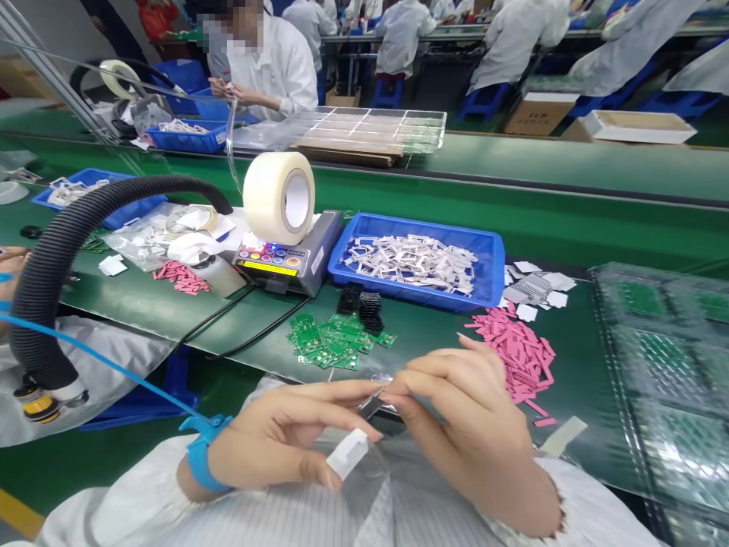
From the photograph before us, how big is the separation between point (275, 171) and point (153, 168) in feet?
4.011

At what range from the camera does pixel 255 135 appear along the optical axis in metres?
0.748

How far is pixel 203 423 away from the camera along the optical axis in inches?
6.56

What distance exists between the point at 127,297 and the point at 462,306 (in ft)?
1.947

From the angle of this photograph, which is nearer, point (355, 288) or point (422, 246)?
point (355, 288)

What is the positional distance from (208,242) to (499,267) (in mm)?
428

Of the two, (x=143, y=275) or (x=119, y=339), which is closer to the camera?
(x=143, y=275)

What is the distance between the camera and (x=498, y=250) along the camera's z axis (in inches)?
17.02

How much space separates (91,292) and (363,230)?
1.856 ft

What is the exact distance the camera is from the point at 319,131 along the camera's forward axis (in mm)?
695

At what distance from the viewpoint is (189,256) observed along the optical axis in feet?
0.903

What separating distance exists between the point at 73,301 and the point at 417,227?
0.681 metres

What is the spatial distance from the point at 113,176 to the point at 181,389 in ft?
3.217

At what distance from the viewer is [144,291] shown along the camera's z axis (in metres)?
0.378

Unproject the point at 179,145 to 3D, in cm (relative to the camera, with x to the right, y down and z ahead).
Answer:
(-60.8, -57.2, 65.9)

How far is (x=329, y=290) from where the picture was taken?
429 millimetres

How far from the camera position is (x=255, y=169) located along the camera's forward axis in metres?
0.208

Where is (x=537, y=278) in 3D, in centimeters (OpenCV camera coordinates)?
(27.8, 1.0, 47.0)

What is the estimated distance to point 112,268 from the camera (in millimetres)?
380

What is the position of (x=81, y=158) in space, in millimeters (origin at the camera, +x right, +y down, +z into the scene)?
(-2108, -1160, 1324)
